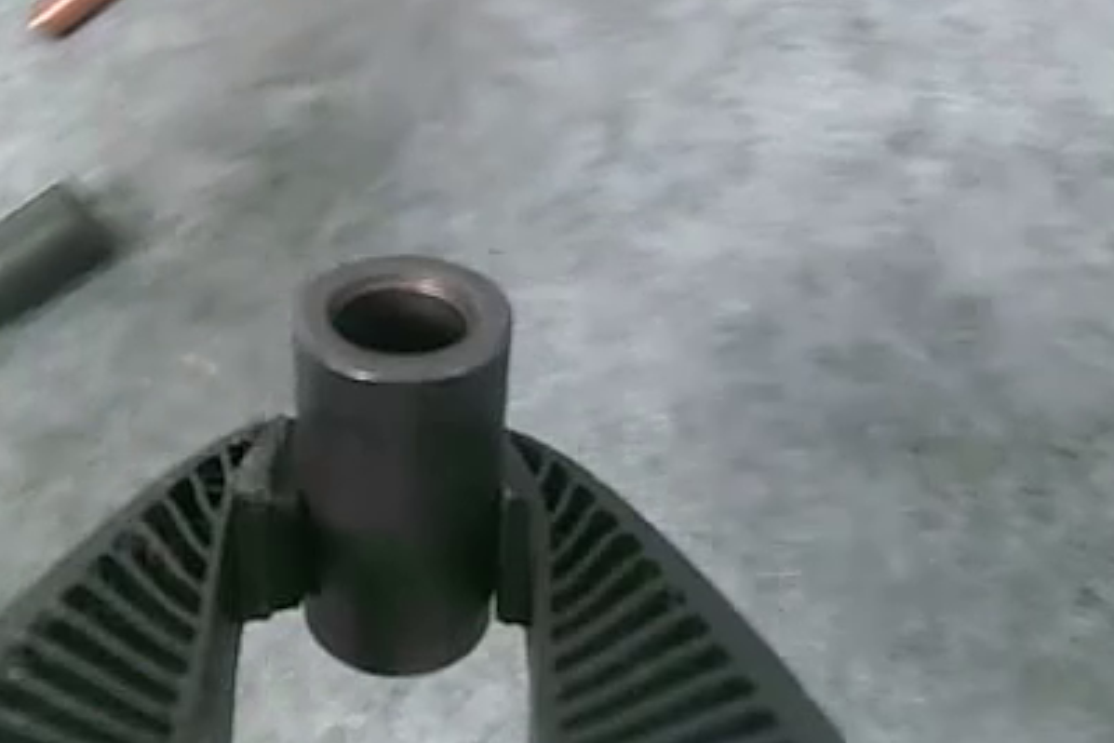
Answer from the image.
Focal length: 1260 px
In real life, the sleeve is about 40 millimetres long.
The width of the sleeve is 19 millimetres.
